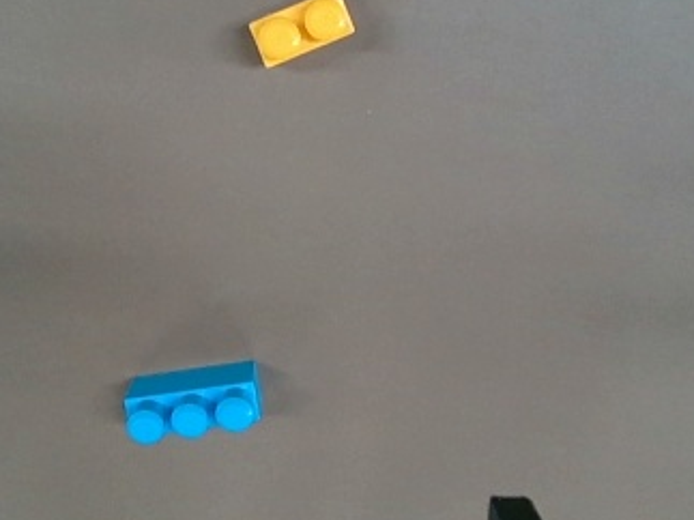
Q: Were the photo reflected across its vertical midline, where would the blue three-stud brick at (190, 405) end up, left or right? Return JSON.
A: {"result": "right"}
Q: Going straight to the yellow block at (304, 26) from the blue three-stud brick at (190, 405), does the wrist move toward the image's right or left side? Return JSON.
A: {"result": "right"}
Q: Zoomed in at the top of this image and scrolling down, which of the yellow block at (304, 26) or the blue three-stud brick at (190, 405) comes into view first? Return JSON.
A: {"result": "the yellow block"}
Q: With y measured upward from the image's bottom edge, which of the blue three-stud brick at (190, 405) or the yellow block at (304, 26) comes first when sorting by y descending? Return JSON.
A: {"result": "the yellow block"}
